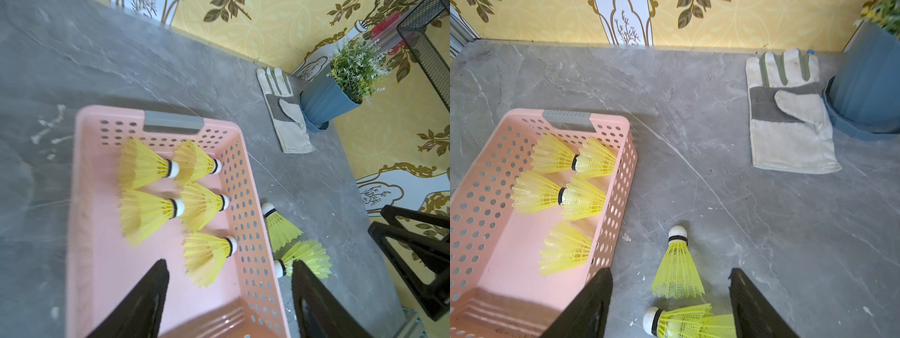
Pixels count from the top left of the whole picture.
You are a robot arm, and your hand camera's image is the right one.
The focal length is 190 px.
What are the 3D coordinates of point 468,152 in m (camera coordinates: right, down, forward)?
(-0.425, -0.033, 0.370)

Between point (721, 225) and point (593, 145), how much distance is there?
0.234 m

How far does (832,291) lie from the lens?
245mm

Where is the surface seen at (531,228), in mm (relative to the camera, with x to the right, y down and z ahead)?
(-235, 91, 297)

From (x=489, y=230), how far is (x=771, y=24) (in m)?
0.628

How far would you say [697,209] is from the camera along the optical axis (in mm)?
294

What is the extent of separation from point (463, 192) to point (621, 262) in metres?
0.233

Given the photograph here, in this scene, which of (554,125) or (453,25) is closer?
(554,125)

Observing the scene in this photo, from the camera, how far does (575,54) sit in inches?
18.95

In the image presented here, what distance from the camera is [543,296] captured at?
10.06 inches

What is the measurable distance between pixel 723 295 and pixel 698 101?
0.311 m

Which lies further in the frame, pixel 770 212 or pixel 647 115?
pixel 647 115

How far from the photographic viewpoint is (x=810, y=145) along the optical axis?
325 mm

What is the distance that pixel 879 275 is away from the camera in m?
0.251

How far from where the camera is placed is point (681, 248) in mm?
245

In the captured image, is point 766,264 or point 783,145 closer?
point 766,264

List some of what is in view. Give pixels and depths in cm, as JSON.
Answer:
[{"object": "box", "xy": [463, 219], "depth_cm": 24.6}, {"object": "table", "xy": [770, 219], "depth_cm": 28.5}]

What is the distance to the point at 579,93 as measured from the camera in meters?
0.421
